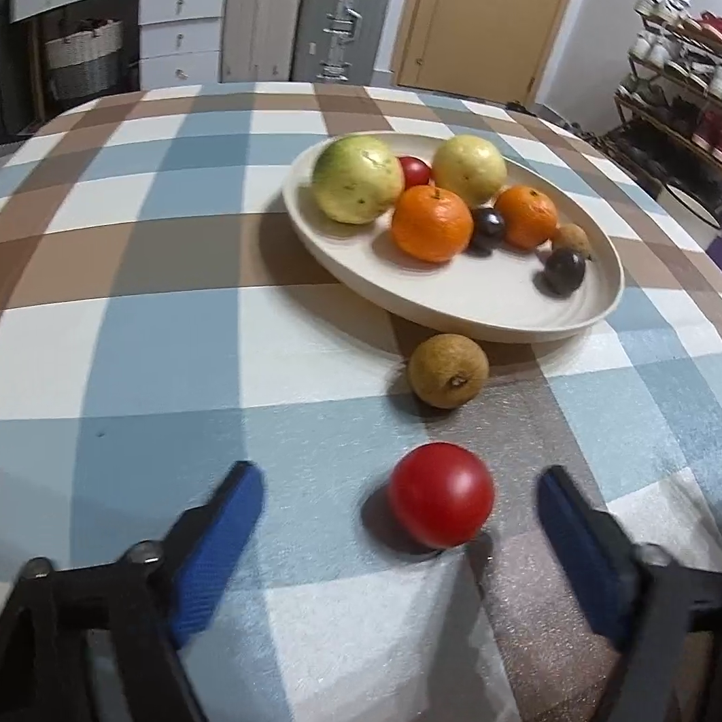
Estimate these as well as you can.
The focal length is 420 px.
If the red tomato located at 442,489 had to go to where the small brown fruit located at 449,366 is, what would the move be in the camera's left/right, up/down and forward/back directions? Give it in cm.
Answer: 0.6 centimeters right, 3.3 centimeters up, 3.3 centimeters forward.
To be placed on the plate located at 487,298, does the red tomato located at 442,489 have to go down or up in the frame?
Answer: Up.
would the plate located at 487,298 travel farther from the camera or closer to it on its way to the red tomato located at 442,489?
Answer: Closer.
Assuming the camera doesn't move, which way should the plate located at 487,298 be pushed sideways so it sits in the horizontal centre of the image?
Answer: Left.
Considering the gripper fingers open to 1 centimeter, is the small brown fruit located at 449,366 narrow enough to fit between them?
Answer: Nope.
